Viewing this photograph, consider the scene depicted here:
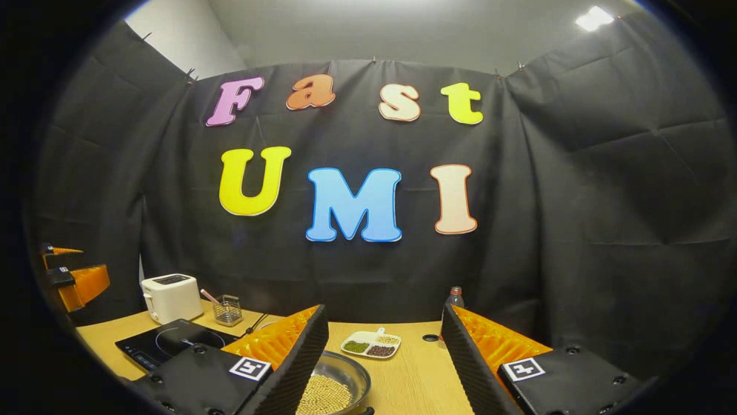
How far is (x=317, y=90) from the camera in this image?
3.445ft

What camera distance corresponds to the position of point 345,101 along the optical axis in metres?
1.01

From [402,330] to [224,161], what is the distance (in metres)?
1.08

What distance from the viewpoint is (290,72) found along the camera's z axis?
3.456ft

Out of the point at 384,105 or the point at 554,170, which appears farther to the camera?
the point at 384,105

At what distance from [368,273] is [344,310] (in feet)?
0.64

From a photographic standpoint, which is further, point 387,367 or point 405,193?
point 405,193

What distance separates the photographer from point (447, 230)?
0.88m

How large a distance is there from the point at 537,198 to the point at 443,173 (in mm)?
420

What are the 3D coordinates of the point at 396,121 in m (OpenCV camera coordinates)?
(0.119, -0.429, 0.986)

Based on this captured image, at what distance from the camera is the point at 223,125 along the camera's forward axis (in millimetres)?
951

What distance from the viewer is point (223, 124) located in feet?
3.13

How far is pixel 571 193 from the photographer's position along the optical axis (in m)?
0.62

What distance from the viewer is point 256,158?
0.95m

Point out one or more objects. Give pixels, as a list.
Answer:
- table (424, 396)
- pot (346, 390)

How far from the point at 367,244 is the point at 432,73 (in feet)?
3.44

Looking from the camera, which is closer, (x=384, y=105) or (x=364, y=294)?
(x=364, y=294)

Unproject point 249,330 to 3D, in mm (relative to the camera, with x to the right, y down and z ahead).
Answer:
(-391, 440, 596)
